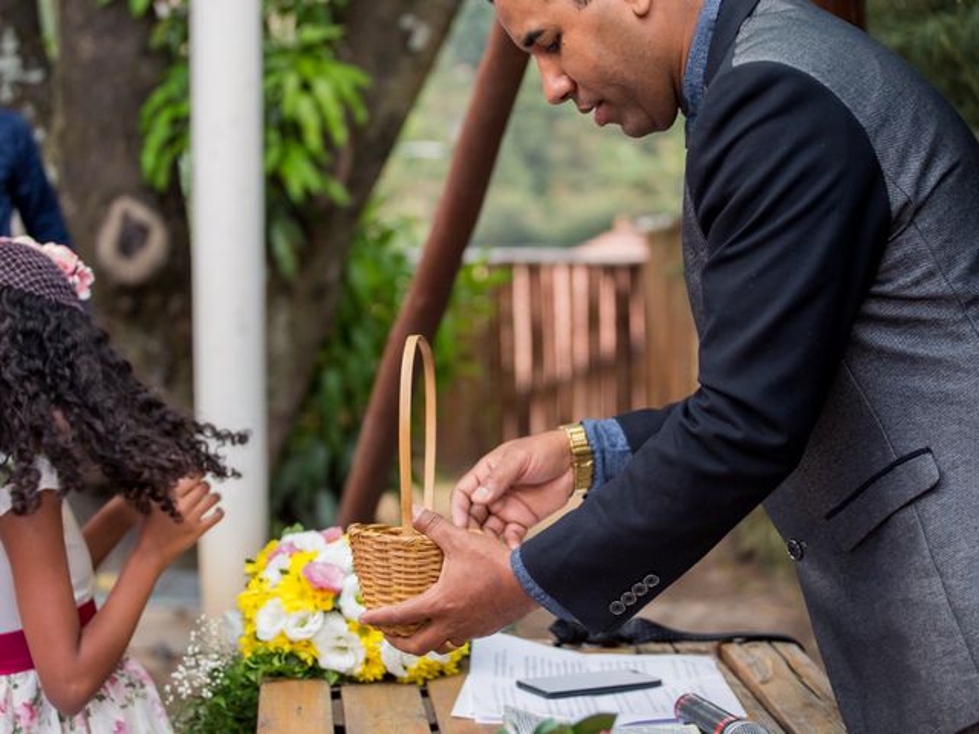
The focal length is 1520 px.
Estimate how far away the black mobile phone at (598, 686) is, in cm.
231.2
